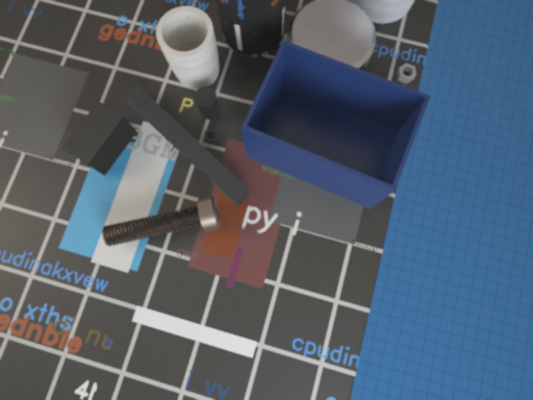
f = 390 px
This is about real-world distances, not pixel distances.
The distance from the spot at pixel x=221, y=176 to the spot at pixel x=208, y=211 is 3.7 centimeters.
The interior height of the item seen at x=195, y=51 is 5.6 centimeters.
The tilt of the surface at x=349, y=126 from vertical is 90°.
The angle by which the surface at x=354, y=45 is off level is 0°.
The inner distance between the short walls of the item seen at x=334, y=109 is 12.3 centimeters.
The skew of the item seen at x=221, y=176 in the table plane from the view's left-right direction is 44°.
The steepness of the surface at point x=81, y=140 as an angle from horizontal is 0°.
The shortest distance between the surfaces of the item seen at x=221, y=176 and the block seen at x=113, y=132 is 1.5 centimeters.
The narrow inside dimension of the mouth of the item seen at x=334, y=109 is 7.9 centimeters.
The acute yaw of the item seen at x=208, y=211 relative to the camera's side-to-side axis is 13°.
